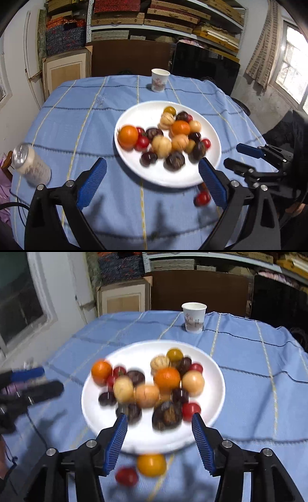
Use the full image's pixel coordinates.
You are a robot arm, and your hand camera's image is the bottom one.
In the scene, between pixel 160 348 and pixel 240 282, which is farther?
pixel 240 282

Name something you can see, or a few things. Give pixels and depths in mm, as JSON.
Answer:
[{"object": "white plate", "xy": [216, 387], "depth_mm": 229}, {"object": "yellow tomato", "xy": [152, 464], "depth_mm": 152}, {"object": "red tomato", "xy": [126, 477], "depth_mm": 149}]

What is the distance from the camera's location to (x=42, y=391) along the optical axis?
0.101 meters

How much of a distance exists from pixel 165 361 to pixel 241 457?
0.742ft

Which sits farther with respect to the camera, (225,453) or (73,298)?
(73,298)

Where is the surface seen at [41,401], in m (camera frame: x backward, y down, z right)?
(-0.099, 0.021, -0.100)

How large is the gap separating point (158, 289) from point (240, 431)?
127.6 cm

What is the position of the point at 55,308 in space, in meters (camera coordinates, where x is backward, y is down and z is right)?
(-1.028, -0.640, -0.936)

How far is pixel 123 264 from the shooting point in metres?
1.134

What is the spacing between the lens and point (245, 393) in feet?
0.784

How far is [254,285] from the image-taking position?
2.332 feet

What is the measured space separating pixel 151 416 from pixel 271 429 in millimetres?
206

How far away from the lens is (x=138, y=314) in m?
0.579

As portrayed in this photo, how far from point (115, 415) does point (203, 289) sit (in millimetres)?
1172

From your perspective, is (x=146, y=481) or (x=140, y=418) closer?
(x=146, y=481)

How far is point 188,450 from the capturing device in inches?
7.39

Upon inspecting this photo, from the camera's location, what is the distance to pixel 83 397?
236 millimetres

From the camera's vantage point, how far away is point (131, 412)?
213mm
